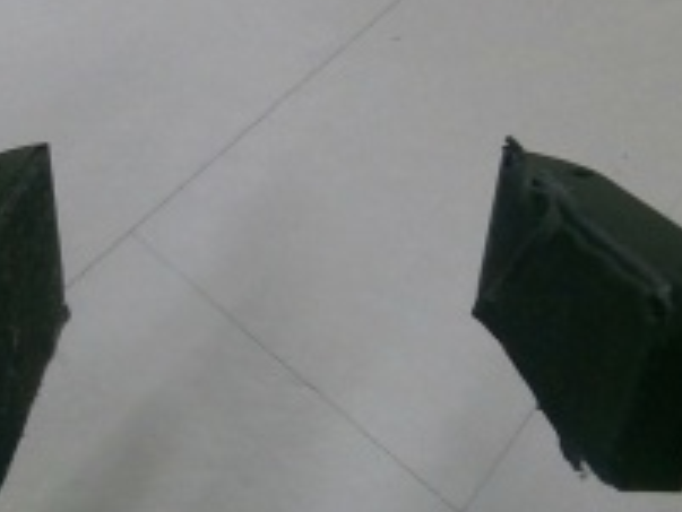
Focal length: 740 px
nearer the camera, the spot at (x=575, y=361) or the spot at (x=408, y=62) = the spot at (x=575, y=361)
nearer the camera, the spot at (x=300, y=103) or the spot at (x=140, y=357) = the spot at (x=140, y=357)
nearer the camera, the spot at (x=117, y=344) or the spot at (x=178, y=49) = the spot at (x=117, y=344)
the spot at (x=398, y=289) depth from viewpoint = 17 cm
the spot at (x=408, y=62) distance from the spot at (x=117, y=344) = 11 cm
